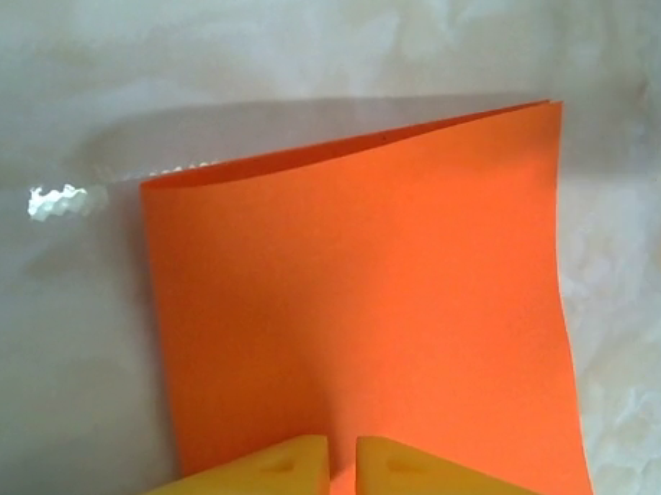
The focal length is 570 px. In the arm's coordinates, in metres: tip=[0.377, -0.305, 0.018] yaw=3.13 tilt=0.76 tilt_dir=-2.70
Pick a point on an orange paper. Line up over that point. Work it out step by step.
Orange paper: pixel (353, 287)
Going straight down, the gripper lands at: (336, 459)
Offset right in the image ≈ 0.003 m
Offset up in the image ≈ 0.030 m
Image right, in the arm's axes = (cos(yaw), sin(yaw)) = (cos(3.13), sin(3.13)) = (-1.000, 0.012)
Image up, in the arm's axes = (-sin(yaw), cos(yaw)) = (-0.012, -1.000)
Move = offset right × image right + offset up × image up = 0.003 × (-1.000, 0.012) + 0.030 × (-0.012, -1.000) = (-0.003, -0.030) m
New position = tip + move = (0.377, -0.305) + (-0.003, -0.030) = (0.374, -0.335) m
Distance to move = √((-0.003)² + (-0.030)²) = 0.030 m
Lined up before the move (within 0.02 m)? 0.030 ≥ 0.02, so no
